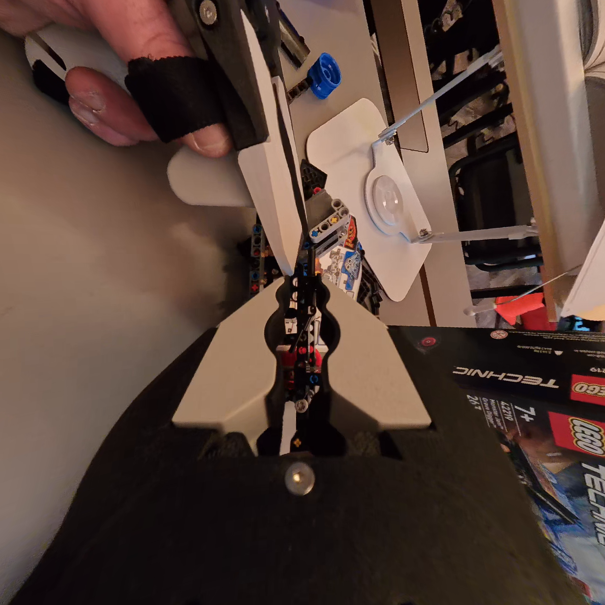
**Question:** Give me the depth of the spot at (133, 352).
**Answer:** 15.8 cm

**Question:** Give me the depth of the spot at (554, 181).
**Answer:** 18.4 cm

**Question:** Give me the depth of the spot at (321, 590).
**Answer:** 3.7 cm

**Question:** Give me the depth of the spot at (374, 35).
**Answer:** 35.2 cm

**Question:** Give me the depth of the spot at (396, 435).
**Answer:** 6.1 cm

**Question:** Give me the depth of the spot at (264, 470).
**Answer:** 5.0 cm

